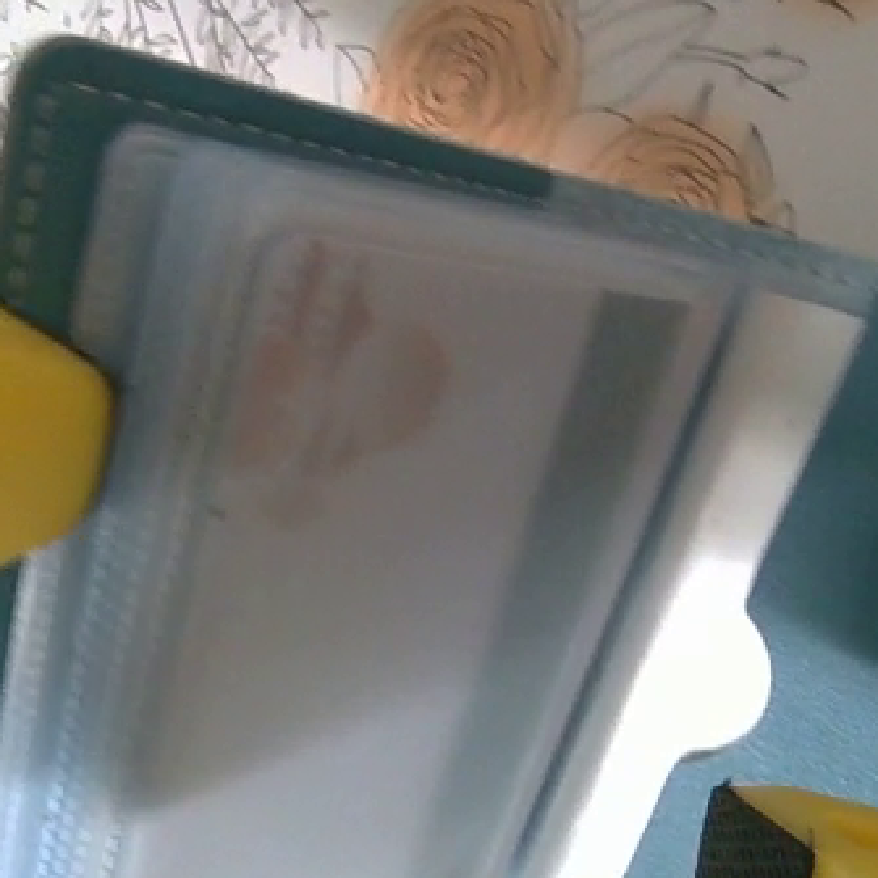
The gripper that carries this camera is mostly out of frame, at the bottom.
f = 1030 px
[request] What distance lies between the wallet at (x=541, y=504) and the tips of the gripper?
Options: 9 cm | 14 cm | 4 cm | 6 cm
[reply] 4 cm
